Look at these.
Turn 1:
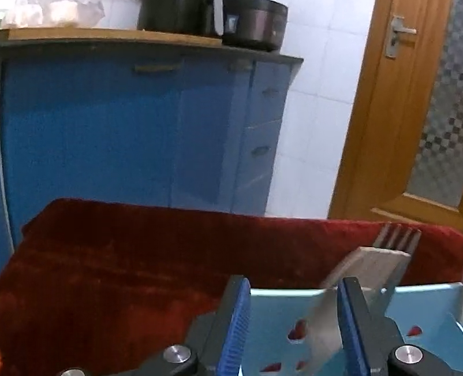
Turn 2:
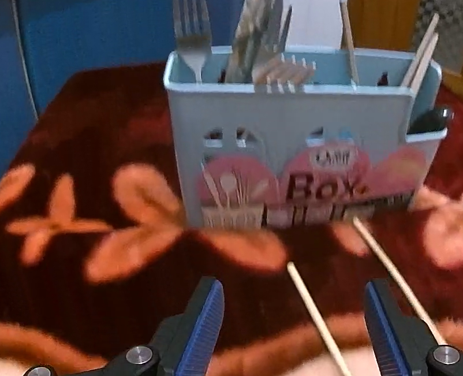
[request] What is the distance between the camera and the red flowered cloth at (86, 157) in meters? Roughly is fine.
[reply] 0.32 m
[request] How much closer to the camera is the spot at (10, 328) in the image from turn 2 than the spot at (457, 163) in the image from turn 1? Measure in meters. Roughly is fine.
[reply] 1.06 m
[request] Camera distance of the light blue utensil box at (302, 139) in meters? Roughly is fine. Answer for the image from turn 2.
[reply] 0.20 m
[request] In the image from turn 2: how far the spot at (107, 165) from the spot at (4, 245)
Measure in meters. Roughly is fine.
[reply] 0.12 m
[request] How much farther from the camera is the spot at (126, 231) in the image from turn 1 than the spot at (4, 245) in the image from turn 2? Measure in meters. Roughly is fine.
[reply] 0.13 m
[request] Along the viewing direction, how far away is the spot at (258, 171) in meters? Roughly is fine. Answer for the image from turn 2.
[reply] 0.22 m
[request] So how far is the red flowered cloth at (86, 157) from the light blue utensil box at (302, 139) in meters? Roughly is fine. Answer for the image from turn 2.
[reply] 0.22 m
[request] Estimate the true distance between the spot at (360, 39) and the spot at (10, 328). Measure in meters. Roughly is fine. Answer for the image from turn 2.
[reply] 1.58 m
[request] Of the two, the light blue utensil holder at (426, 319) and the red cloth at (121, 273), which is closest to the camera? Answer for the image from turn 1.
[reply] the light blue utensil holder
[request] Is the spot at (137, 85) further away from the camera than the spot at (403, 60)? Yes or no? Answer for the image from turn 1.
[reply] no
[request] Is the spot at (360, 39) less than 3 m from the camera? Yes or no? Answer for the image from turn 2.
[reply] yes
